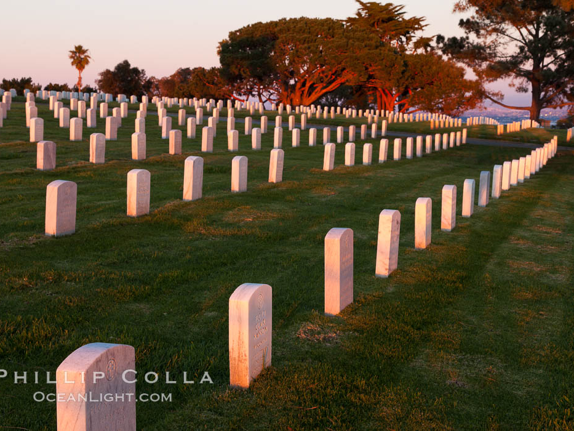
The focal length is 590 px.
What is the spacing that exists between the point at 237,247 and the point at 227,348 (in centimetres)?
360

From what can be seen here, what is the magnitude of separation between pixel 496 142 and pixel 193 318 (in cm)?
3369

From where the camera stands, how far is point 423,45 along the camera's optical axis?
68.1m

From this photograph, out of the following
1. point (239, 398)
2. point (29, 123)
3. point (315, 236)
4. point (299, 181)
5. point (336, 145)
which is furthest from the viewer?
point (336, 145)

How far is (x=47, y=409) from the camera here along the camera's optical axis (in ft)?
13.4

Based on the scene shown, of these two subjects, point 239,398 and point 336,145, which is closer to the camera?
point 239,398

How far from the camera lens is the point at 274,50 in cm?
6285

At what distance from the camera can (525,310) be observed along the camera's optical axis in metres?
6.59

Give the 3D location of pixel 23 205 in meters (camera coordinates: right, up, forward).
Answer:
(-4.57, 0.18, 10.25)

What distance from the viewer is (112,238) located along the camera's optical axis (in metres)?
8.61

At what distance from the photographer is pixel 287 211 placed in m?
11.4

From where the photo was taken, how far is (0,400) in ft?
13.6

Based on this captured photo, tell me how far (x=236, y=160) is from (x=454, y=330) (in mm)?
7873

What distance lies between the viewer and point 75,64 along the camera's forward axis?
67239mm

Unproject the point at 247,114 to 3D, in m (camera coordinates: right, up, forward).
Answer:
(-2.66, 6.71, 39.39)

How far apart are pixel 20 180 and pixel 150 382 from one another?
939cm

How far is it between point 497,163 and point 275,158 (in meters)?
13.1

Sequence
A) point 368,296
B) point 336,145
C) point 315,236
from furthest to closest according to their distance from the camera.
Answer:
point 336,145 → point 315,236 → point 368,296

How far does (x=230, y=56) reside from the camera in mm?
63498

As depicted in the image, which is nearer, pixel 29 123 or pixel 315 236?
pixel 315 236

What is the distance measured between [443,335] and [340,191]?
868 cm

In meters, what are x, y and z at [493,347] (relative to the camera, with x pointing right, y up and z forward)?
(1.93, -1.24, 5.53)

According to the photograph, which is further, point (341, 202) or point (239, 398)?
point (341, 202)
